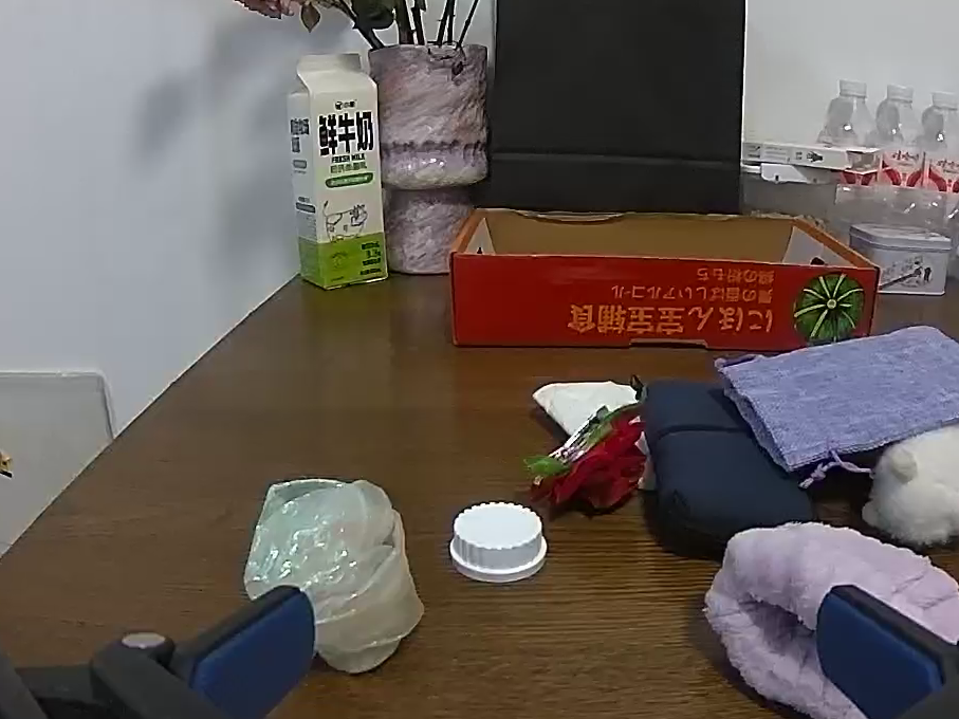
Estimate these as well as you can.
With the gripper camera view in mind, would the white lid be wider than 8 centimetres? (yes/no)
no

The white lid stays where it is. Does the crumpled plastic cup need to be moved left or right to reach it?
right

In the picture, would the white lid be moved right or left to get to the navy case at (714,461)?
right

In this photo, which way must the red open cardboard box at (656,308) travel vertically to reach the crumpled plastic cup: up or down?
down

Tell me whether the milk carton at (340,170) has to head closer to the camera or farther from the camera to reach the white lid.
closer

